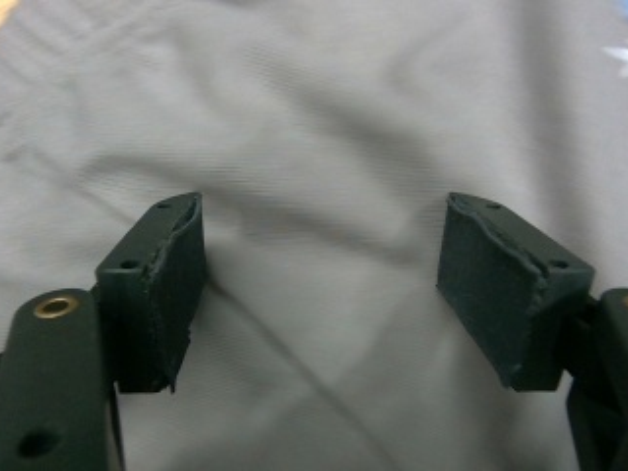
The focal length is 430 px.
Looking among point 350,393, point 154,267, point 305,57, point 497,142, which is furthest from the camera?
point 305,57

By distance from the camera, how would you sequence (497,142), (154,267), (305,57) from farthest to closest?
(305,57) > (497,142) > (154,267)

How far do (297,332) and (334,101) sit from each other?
0.072m

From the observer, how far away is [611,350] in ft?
0.216

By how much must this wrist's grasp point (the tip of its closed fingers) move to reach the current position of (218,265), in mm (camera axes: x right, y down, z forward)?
(-32, 6, 7)

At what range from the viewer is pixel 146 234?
8.4 centimetres

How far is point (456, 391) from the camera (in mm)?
100

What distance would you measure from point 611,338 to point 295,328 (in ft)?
0.216

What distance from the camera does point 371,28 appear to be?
0.502 ft

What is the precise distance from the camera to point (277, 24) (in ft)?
0.508

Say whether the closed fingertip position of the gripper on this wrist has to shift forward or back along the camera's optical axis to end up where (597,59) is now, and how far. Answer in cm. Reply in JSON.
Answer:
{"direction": "forward", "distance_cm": 3.2}

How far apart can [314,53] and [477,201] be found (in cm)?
8.2

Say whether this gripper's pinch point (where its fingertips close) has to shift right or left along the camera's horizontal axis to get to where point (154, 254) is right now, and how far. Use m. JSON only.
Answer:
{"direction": "left", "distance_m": 0.035}

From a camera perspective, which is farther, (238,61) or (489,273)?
(238,61)

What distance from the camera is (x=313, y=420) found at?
10.0 cm

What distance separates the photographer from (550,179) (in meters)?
0.119

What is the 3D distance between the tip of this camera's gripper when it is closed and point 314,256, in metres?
0.008

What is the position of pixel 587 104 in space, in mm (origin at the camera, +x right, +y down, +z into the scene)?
(83, -40, 132)

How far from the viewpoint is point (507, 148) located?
12.4 cm

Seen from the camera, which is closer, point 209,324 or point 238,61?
point 209,324

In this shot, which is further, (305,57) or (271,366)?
(305,57)

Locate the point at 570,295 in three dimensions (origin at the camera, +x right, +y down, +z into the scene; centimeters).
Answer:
(4.4, 1.0, 7.4)

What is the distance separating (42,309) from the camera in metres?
0.069

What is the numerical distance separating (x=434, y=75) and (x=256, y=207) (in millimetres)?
77

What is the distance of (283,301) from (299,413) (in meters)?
0.028

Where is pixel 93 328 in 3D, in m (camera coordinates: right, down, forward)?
(-0.035, 0.015, 0.065)

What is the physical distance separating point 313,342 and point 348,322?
0.010 meters
